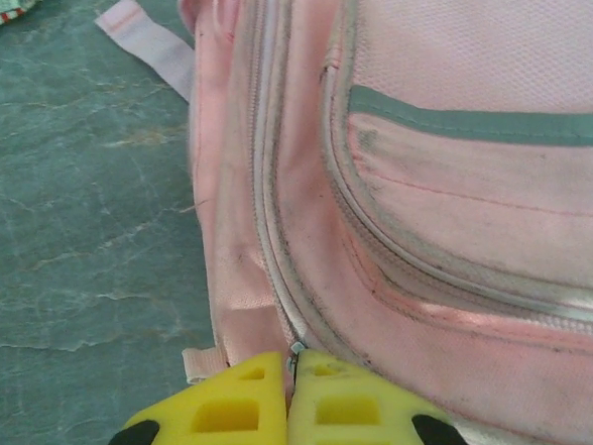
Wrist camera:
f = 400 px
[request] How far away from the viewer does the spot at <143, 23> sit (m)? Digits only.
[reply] 0.230
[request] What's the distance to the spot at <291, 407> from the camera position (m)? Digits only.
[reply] 0.068
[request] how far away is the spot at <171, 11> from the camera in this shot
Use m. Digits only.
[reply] 0.235
